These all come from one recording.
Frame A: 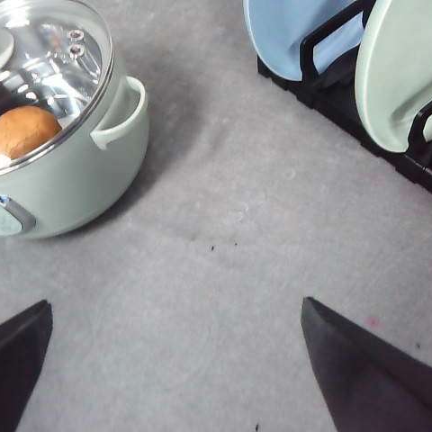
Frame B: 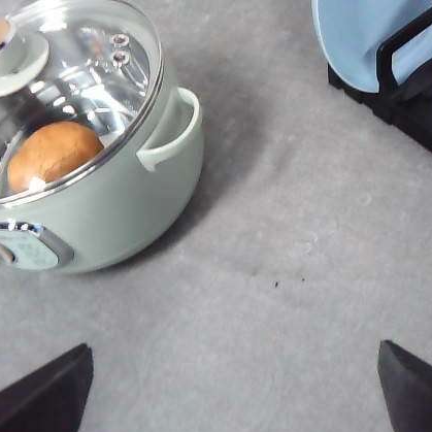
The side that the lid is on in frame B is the left.
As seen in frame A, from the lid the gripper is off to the right.
